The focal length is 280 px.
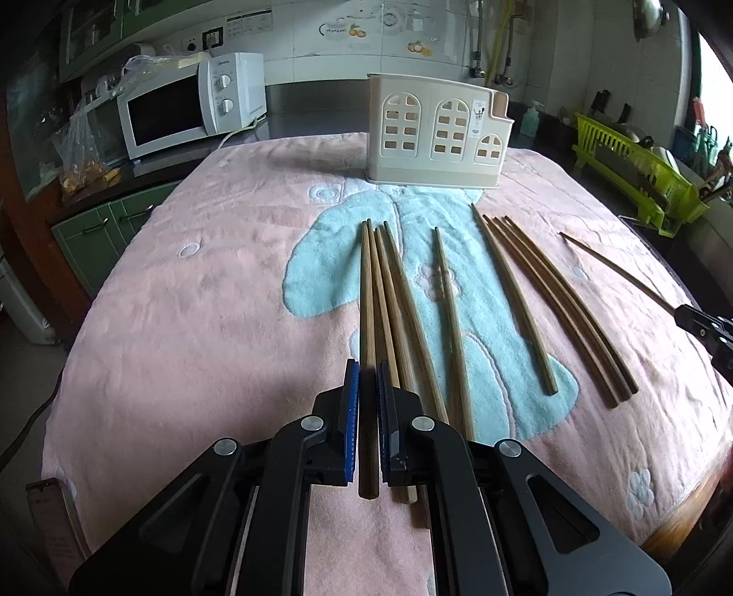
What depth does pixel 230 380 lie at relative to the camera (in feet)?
0.498

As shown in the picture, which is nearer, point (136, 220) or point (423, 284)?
point (423, 284)

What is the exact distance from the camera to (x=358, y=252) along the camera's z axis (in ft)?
0.789

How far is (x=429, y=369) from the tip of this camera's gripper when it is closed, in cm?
5.0

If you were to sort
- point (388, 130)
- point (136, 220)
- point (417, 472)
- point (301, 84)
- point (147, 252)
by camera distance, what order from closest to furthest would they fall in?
1. point (417, 472)
2. point (147, 252)
3. point (388, 130)
4. point (136, 220)
5. point (301, 84)

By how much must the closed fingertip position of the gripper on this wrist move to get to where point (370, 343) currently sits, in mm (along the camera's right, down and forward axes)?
(1, -8, 31)

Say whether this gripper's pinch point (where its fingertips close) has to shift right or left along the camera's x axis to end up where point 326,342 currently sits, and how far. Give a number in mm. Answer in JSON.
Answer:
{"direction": "left", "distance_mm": 27}

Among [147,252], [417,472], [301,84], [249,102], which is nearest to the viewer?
[417,472]

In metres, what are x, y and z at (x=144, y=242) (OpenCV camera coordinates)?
(-0.262, -0.063, 0.249)

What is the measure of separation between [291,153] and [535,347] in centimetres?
45.5

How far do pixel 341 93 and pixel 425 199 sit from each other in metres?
0.867

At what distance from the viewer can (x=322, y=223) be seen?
0.268 metres

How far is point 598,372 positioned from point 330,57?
3.807 feet

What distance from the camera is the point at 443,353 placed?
175 mm

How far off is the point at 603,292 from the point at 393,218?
24.0cm

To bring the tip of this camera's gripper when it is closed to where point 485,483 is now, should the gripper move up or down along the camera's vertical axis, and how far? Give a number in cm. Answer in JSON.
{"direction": "down", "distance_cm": 1.9}

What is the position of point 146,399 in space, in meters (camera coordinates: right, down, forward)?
(-0.145, 0.067, 0.132)

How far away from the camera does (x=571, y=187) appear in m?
0.428

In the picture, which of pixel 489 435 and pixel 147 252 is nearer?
pixel 489 435

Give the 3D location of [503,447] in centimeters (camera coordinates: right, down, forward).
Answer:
(3.8, 4.3, 6.5)

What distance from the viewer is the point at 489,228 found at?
0.916ft

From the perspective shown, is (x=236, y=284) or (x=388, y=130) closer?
(x=236, y=284)

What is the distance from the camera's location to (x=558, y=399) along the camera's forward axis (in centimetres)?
14.8

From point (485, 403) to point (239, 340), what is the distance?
0.530 ft

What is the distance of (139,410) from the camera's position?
0.126 m

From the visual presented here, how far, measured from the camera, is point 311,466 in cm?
6.7

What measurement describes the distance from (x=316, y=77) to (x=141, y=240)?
943 millimetres
